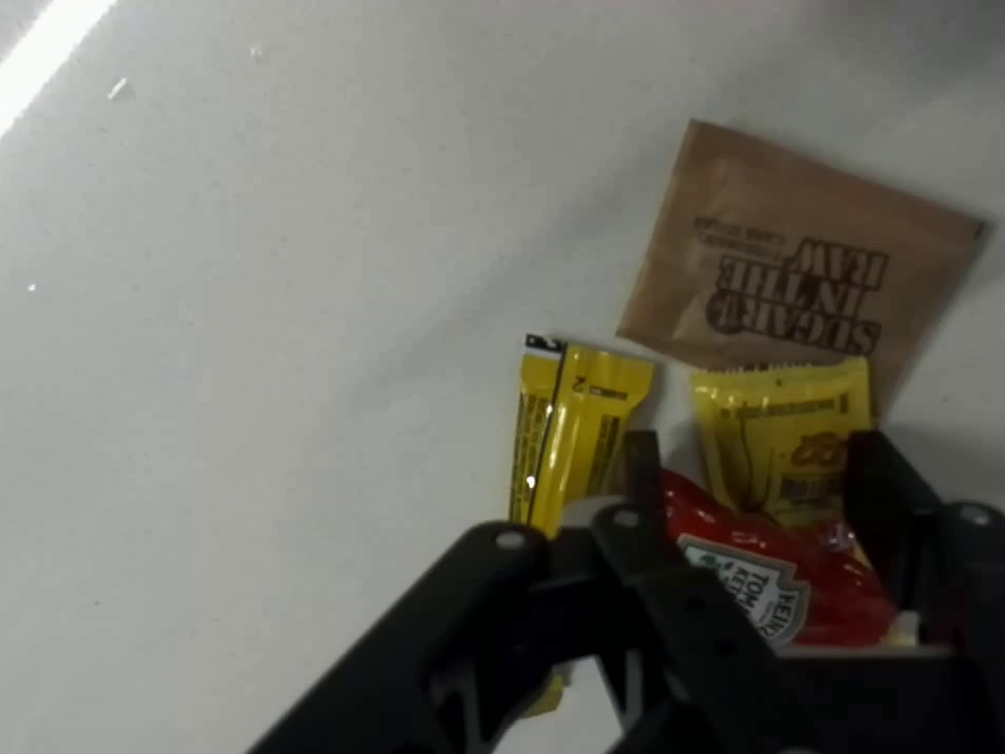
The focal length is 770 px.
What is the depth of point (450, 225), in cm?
17.1
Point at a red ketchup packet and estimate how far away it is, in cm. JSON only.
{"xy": [833, 603], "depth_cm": 18.0}
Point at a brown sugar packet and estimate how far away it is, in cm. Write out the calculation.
Location: (801, 252)
Edges: (654, 226), (933, 326)
Size in pixels = √((933 − 654)² + (326 − 226)²) = 296 px
Actual size ≈ 6.4 cm
Depth = focal length × actual size / size in pixels = 770 × 6.4 / 296 = 16.6 cm
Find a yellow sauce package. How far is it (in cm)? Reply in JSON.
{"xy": [782, 420], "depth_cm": 17.2}
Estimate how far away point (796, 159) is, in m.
0.16
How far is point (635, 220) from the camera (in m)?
0.17
